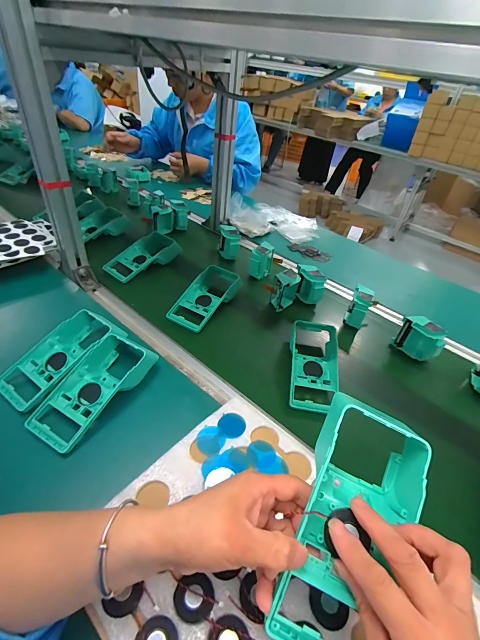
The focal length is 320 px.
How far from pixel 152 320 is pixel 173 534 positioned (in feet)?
1.593

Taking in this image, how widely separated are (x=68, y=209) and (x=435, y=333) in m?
0.762

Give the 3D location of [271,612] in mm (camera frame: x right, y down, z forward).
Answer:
(22, 201, 219)

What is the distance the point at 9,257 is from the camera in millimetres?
720

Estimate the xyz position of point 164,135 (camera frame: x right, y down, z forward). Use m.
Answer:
(-0.377, -0.923, 1.592)

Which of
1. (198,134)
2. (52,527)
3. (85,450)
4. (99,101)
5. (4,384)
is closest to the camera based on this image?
(52,527)

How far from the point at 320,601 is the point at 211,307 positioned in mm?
501

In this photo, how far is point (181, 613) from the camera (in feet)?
0.871

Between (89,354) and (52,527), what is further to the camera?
(89,354)

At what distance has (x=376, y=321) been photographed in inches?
30.14

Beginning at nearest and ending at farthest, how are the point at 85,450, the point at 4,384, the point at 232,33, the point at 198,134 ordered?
the point at 85,450
the point at 4,384
the point at 232,33
the point at 198,134

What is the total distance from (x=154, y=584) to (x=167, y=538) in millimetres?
100

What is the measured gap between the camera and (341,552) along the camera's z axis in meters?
0.223

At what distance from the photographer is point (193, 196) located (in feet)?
4.112

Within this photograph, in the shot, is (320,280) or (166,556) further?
(320,280)

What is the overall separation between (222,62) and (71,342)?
2.343 feet

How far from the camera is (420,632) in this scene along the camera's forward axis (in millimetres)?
182

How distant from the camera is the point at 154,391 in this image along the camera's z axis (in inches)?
20.44

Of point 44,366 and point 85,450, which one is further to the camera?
point 44,366

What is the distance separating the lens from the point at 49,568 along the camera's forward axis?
9.70 inches

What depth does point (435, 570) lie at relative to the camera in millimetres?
213

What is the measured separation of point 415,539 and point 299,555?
3.27 inches

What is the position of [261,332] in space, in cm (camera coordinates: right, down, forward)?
(4.6, 2.8, 68.1)
